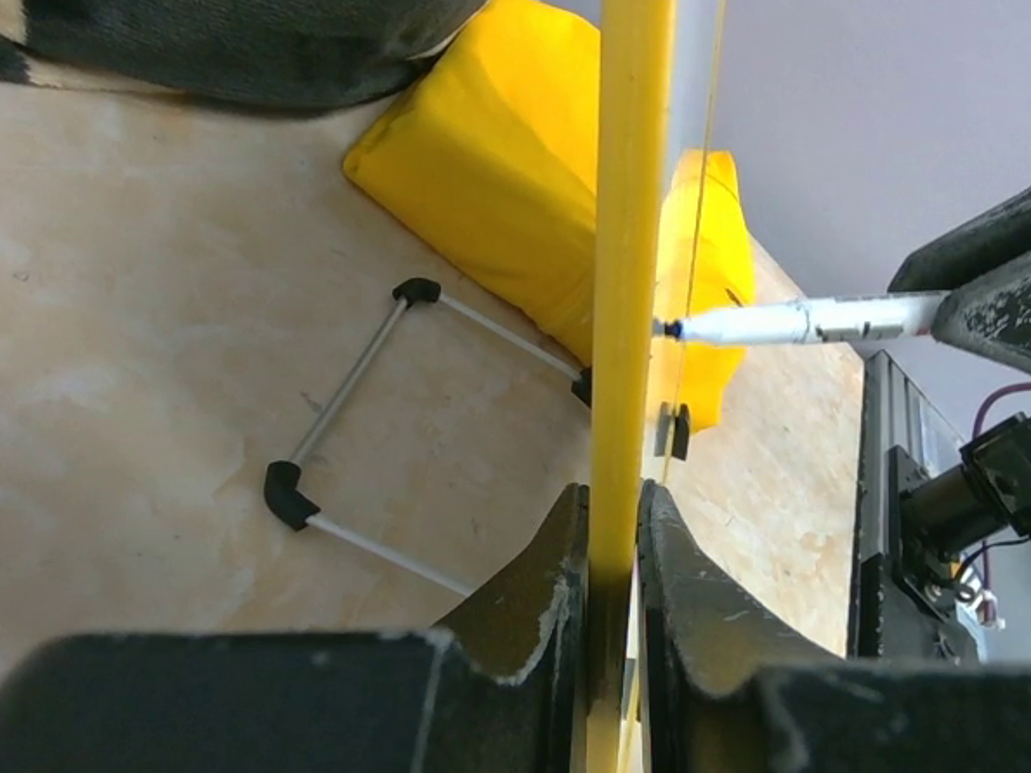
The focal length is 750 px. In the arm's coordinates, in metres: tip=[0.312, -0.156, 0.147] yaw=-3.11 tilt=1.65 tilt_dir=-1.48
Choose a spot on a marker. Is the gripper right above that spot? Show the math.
Marker: at (884, 317)
Spot straight below the gripper: (336, 732)
Error right in the picture ~ 0.038 m
Error up in the picture ~ 0.039 m
Picture right, in the arm's axes = (cos(yaw), sin(yaw)) = (cos(-3.11), sin(-3.11)) = (-1.000, -0.032)
Picture up, in the arm's axes = (-sin(yaw), cos(yaw)) = (0.032, -1.000)
Move = error right * picture right + error up * picture up = 0.038 * (-1.000, -0.032) + 0.039 * (0.032, -1.000) = (-0.037, -0.040) m
Goal = tip + move = (0.312, -0.156) + (-0.037, -0.040) = (0.275, -0.196) m
Distance to move = sqrt((-0.037)**2 + (-0.040)**2) = 0.054 m
Lined up (within 0.02 m)? 0.054 >= 0.02, so no
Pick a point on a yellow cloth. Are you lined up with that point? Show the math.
Yellow cloth: at (474, 157)
Spot straight below the gripper: (336, 732)
Error right in the picture ~ -0.023 m, ignoring height (the point only appears right of the landing spot because of the viewpoint)
Error up in the picture ~ 0.262 m
Picture right, in the arm's axes = (cos(yaw), sin(yaw)) = (cos(-3.11), sin(-3.11)) = (-1.000, -0.032)
Picture up, in the arm's axes = (-sin(yaw), cos(yaw)) = (0.032, -1.000)
Move = error right * picture right + error up * picture up = -0.023 * (-1.000, -0.032) + 0.262 * (0.032, -1.000) = (0.031, -0.261) m
Goal = tip + move = (0.312, -0.156) + (0.031, -0.261) = (0.343, -0.417) m
Distance to move = sqrt(0.031**2 + (-0.261)**2) = 0.263 m
Lined up (within 0.02 m)? 0.263 >= 0.02, so no
